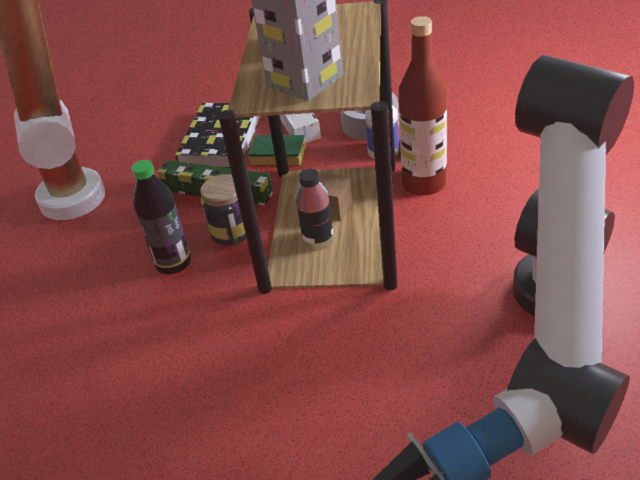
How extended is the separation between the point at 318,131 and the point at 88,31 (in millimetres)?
810

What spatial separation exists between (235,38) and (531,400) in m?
1.266

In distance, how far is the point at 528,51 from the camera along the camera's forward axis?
1608 mm

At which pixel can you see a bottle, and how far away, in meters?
(314, 211), 1.157 meters

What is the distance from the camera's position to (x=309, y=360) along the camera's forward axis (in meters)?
1.055

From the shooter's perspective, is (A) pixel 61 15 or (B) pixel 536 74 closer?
(B) pixel 536 74

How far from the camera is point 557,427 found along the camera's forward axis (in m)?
0.784

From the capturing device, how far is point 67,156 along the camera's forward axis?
50.26 inches

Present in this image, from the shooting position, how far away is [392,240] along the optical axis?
1072 millimetres

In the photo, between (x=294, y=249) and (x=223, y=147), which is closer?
(x=294, y=249)

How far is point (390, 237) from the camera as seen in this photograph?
1067 mm

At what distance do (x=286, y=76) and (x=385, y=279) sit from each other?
344 mm

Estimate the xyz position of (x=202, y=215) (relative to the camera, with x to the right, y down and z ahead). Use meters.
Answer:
(-0.204, -0.043, 1.317)

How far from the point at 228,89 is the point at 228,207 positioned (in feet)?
1.672

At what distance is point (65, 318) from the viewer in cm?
116.7

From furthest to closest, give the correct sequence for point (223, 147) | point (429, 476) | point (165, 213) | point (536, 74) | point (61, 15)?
point (61, 15) → point (223, 147) → point (165, 213) → point (429, 476) → point (536, 74)

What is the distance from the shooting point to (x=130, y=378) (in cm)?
106.6

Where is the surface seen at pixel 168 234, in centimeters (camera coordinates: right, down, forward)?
(-23.2, -0.8, 116.4)
